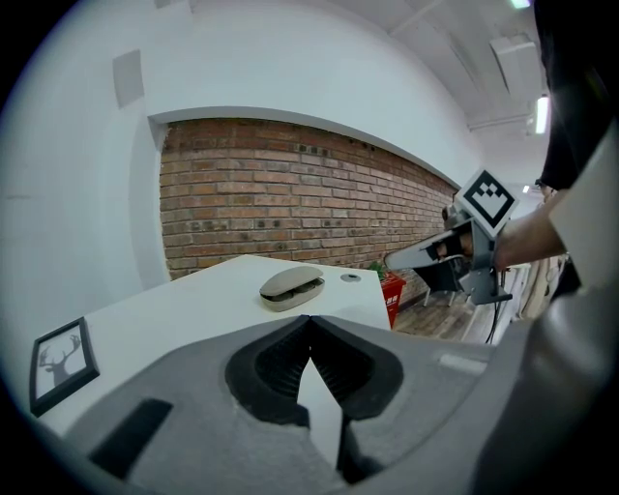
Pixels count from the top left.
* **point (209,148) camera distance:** 21.4 inches
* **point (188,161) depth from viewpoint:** 20.5 inches
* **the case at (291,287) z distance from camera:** 12.4 inches
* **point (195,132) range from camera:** 19.6 inches
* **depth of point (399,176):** 39.5 inches
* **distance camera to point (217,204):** 24.1 inches
